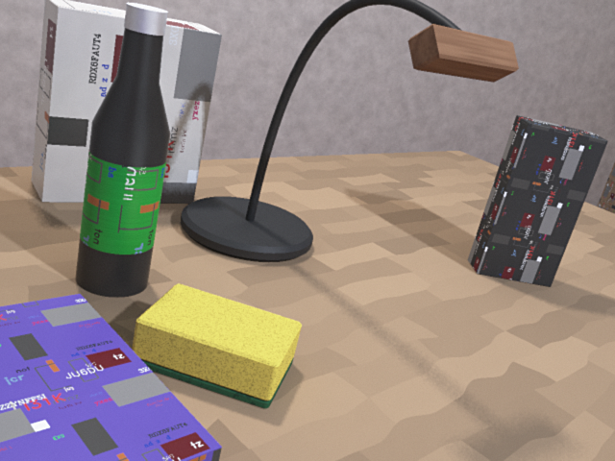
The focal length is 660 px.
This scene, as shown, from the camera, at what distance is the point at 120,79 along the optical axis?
50.4 centimetres

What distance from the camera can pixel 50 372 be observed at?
1.128ft

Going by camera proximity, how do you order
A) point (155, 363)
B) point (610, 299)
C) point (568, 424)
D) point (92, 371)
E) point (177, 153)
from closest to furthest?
1. point (92, 371)
2. point (155, 363)
3. point (568, 424)
4. point (177, 153)
5. point (610, 299)

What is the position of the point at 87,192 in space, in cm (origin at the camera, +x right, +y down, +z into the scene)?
(-17.4, -3.0, 53.0)

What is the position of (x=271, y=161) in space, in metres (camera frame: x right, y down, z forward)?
(-0.056, -0.107, 1.032)

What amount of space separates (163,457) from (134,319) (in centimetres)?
23.8

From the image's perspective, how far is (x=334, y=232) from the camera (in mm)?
805

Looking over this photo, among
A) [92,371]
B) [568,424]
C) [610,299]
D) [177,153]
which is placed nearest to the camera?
[92,371]

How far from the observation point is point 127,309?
0.54m

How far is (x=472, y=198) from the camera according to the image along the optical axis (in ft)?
3.61

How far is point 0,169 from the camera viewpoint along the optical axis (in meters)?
0.76

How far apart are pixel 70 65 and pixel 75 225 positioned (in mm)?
157

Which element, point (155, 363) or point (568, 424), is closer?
point (155, 363)

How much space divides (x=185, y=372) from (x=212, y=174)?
48.2 centimetres

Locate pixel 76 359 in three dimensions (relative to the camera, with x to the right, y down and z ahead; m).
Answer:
(-0.124, 0.069, 0.358)

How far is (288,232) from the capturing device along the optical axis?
0.72 meters

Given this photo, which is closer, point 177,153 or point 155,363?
point 155,363

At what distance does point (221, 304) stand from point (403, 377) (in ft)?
0.52

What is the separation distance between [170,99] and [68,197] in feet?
0.49

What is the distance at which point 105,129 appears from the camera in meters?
0.50

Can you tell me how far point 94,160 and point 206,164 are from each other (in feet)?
1.41

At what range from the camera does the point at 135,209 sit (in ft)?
1.73
